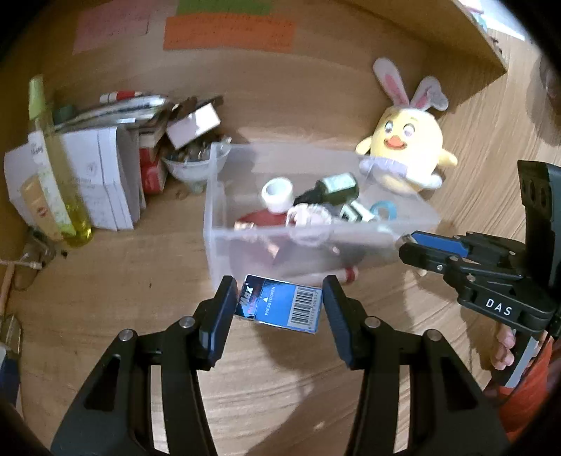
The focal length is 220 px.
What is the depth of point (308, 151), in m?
0.286
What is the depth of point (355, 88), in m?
0.344
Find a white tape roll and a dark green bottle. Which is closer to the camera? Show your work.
White tape roll: at (277, 196), depth ≈ 24.8 cm
Dark green bottle: at (336, 190), depth ≈ 27.7 cm
Depths: 24.8 < 27.7
Answer: white tape roll
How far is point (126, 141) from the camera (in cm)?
17.8
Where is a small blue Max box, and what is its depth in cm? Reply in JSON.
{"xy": [275, 303], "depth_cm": 11.0}
